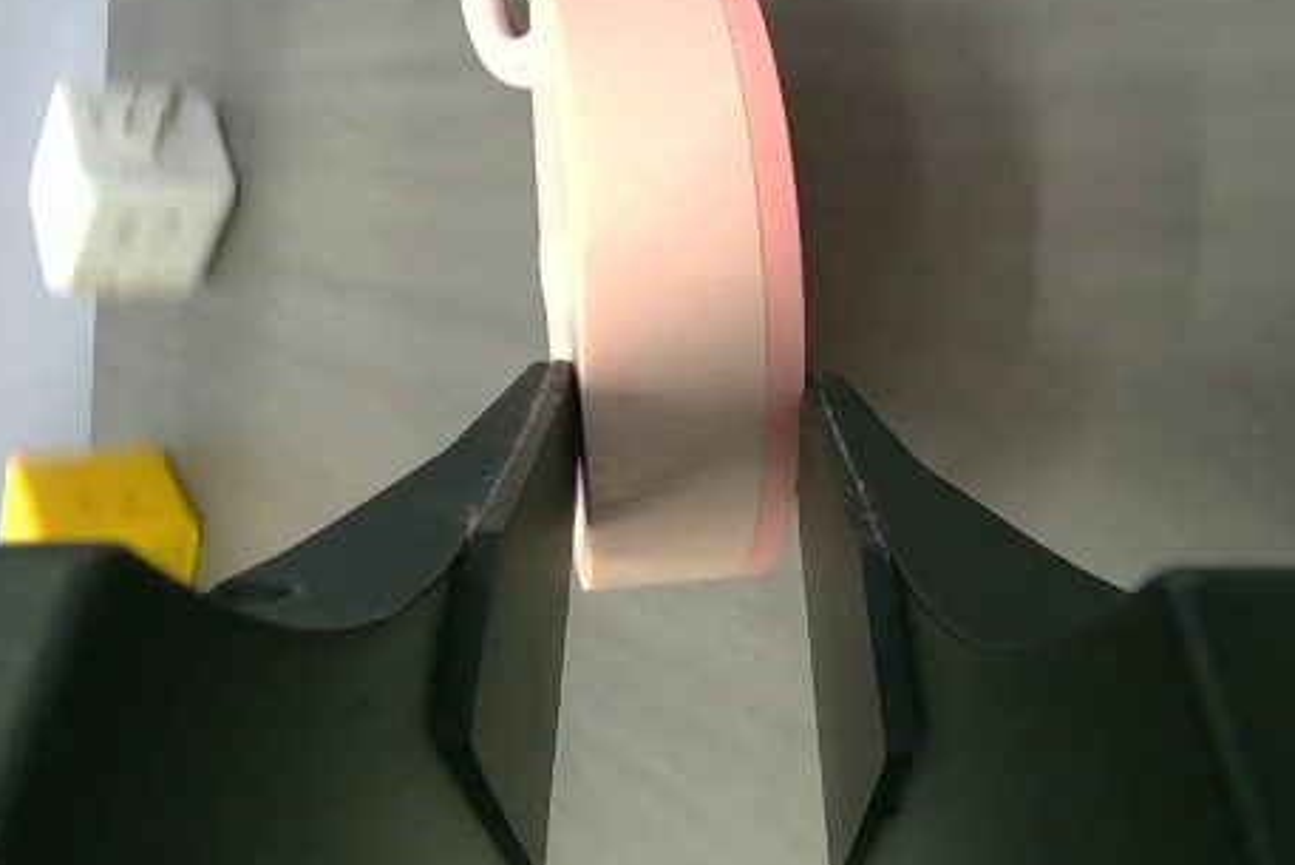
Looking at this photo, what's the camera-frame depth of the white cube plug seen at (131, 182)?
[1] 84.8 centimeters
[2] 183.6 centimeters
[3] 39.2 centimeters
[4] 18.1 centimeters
[3] 39.2 centimeters
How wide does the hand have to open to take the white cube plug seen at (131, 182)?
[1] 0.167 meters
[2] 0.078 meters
[2] 0.078 meters
